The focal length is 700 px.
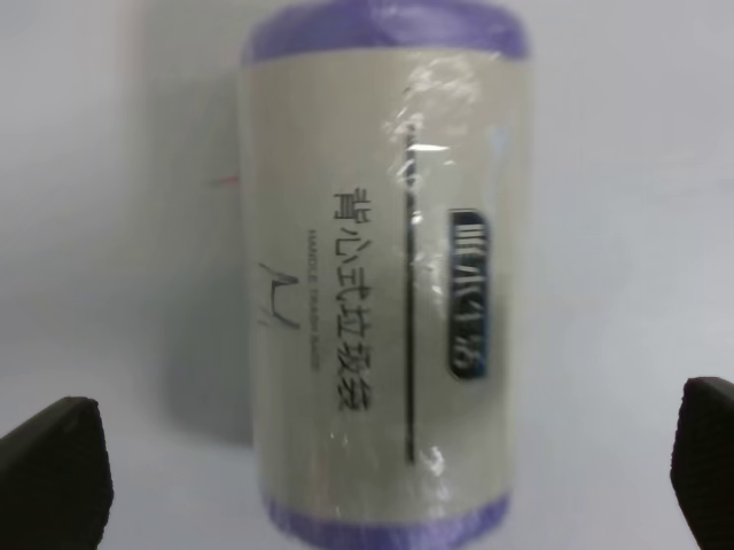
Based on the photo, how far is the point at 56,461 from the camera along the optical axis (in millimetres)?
102

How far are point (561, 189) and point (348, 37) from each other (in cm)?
8.7

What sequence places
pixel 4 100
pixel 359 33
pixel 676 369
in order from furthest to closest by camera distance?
pixel 676 369 → pixel 4 100 → pixel 359 33

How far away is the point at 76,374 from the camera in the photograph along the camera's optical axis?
6.51 inches

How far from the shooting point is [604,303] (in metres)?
0.18

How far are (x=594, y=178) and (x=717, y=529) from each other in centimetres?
9.0

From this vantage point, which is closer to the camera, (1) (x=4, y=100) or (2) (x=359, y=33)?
(2) (x=359, y=33)

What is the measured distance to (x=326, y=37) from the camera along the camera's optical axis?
0.10 m

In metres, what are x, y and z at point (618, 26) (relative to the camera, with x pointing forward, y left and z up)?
(0.165, -0.058, 0.058)

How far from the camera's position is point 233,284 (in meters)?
0.17

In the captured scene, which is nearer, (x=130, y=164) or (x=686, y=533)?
(x=130, y=164)

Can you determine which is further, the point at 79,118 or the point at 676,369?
the point at 676,369

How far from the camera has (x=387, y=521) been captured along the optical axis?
4.58 inches

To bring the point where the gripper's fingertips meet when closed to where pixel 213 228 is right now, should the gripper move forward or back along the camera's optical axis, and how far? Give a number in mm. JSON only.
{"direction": "forward", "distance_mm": 42}

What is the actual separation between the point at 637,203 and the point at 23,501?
147 mm

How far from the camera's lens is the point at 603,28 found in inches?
6.47

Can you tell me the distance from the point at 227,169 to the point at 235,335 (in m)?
0.04

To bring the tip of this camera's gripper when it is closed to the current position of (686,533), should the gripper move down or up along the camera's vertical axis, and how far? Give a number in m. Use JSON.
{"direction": "down", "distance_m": 0.044}

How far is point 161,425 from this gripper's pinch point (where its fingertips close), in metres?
0.07

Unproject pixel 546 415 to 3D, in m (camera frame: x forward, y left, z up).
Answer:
(0.184, -0.046, -0.036)

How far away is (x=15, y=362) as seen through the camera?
0.16m

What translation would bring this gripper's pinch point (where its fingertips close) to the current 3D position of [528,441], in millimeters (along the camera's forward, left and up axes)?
(65, -38, -16)

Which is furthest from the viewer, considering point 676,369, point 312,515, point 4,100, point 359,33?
point 676,369

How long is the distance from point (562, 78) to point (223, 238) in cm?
8.8

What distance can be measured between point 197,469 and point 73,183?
7.4cm

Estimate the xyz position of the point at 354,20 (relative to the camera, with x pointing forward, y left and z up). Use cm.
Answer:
(10.1, 0.2, 3.7)

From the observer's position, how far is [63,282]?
0.16 m
